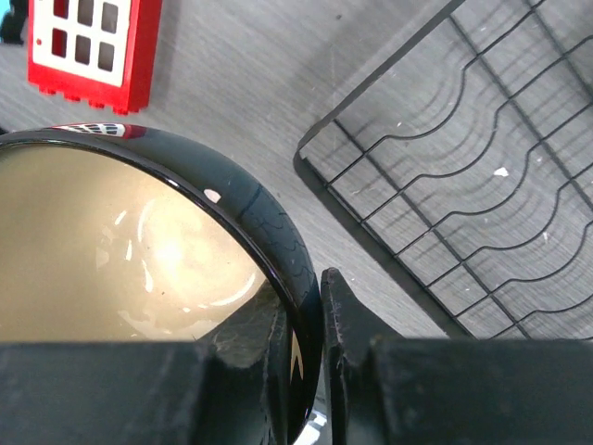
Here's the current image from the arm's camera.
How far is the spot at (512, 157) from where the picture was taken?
26.0 centimeters

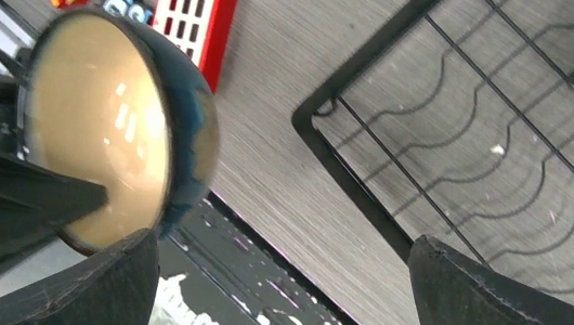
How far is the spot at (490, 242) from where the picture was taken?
34.9 centimeters

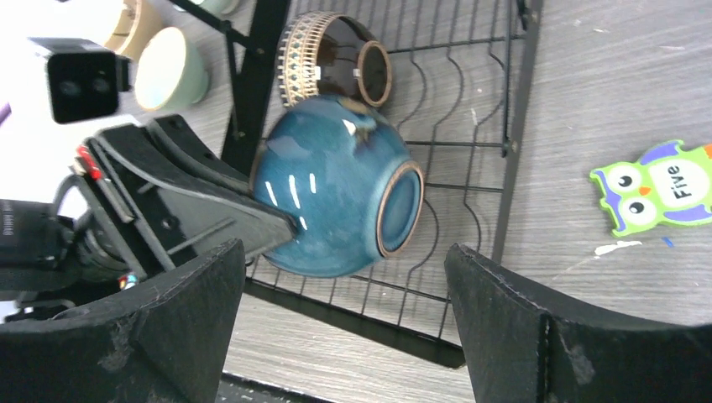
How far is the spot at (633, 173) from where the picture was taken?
23.9 centimeters

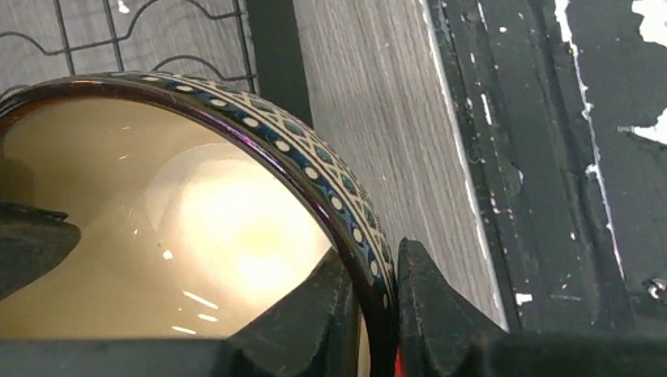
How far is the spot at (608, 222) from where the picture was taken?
28.4 centimeters

